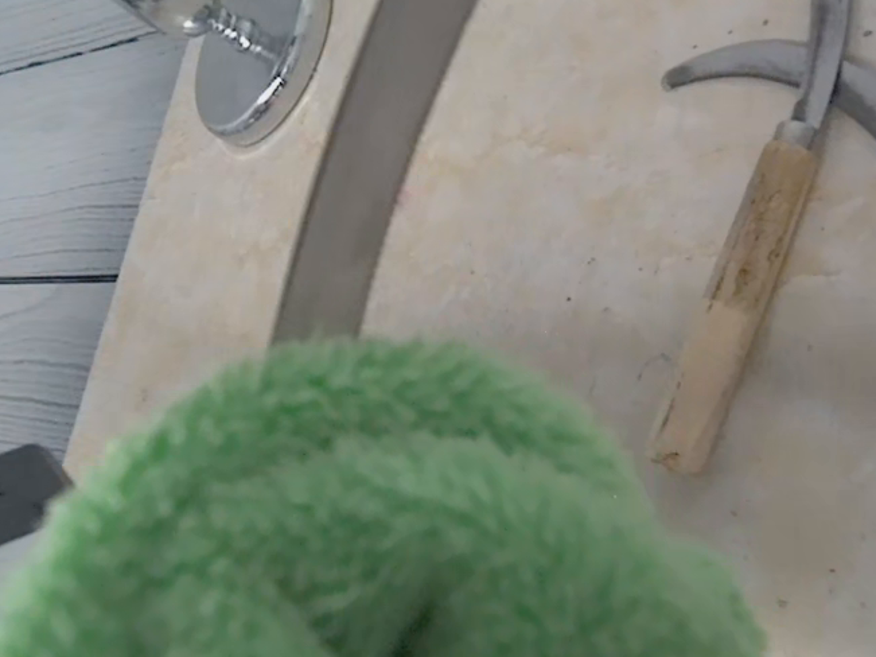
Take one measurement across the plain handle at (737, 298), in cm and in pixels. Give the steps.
Real size ≈ 12.6 cm
Edge pixels: (672, 470), (797, 143)
Size in pixels = √((797 - 672)² + (470 - 143)²) = 350 px
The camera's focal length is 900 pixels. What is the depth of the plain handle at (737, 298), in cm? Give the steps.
Depth = focal length · real size / size in pixels = 900 · 12.6 / 350 = 32.4 cm
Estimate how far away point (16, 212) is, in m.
0.751
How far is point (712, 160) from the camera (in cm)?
38.9
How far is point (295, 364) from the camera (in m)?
0.073
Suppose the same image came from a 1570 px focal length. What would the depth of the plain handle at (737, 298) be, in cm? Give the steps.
Depth = focal length · real size / size in pixels = 1570 · 12.6 / 350 = 56.5 cm
